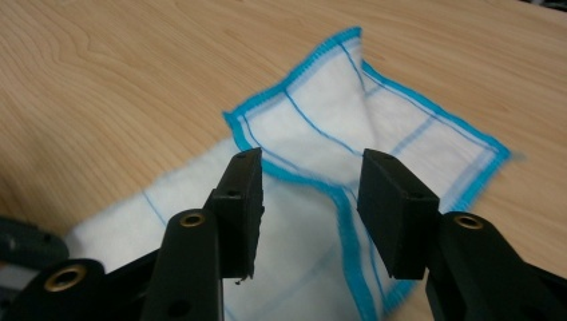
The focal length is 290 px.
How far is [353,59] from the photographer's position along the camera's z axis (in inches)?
7.45

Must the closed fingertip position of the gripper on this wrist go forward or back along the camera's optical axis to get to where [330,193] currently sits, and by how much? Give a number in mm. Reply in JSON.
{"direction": "forward", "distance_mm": 42}

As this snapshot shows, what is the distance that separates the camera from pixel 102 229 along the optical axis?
0.16 metres

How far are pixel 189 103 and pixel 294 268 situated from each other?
145mm

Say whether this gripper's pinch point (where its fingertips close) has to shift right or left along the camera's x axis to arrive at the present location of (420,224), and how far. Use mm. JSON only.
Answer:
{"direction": "right", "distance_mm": 23}

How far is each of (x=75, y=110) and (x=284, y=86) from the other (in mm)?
161

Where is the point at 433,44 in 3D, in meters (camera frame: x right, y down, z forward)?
(0.137, -0.105, 0.262)

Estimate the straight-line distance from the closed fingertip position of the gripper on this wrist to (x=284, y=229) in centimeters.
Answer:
5.0

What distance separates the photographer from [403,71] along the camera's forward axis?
238mm

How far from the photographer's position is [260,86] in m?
0.23

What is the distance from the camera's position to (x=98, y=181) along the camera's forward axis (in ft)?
0.58

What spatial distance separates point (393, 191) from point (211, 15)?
11.89 inches

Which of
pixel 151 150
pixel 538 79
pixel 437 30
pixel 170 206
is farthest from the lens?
pixel 437 30

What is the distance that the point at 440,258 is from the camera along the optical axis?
0.06 m

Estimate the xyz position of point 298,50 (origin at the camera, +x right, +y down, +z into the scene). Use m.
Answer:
(0.014, -0.099, 0.261)

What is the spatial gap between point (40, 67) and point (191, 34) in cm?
13.4

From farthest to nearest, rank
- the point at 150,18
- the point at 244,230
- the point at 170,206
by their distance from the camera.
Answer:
1. the point at 150,18
2. the point at 170,206
3. the point at 244,230

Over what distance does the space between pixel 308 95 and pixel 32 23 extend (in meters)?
0.32

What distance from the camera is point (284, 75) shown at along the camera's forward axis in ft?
0.78

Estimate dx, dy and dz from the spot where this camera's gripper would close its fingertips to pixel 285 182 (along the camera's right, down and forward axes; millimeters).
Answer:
(-7, 6, 49)

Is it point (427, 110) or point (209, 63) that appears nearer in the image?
point (427, 110)

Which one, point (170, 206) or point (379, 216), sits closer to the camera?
point (379, 216)

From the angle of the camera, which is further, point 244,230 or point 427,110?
point 427,110

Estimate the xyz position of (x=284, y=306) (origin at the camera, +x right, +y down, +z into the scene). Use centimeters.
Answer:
(0.1, 6.6, 13.0)

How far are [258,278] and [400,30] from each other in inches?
10.30

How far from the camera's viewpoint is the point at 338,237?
0.479ft

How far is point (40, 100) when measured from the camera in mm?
225
